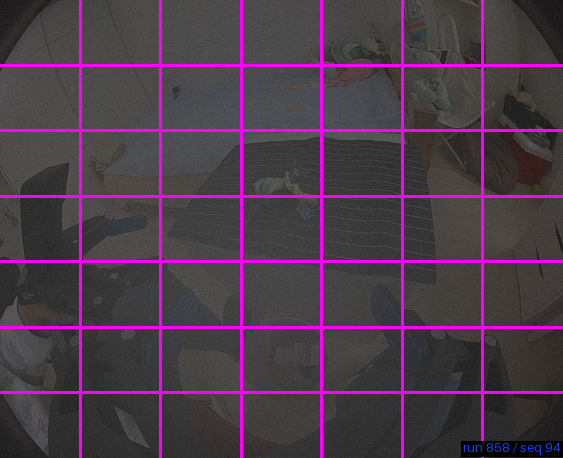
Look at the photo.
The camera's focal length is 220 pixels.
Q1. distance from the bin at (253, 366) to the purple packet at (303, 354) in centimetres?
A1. 14.8 cm.

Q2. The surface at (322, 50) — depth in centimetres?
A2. 104.6 cm.

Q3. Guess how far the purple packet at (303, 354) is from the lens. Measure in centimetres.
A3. 53.9 cm.

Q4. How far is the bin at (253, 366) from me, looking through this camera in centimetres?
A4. 47.4 cm.

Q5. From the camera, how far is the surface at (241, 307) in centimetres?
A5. 70.4 cm.

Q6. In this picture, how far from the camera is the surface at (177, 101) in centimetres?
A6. 151.1 cm.

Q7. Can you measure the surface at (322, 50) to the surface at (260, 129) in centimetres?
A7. 95.7 cm.

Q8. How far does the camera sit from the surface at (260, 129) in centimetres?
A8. 69.8 cm.

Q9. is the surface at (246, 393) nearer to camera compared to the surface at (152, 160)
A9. Yep.

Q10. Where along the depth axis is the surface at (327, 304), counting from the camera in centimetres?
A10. 35.5 cm.

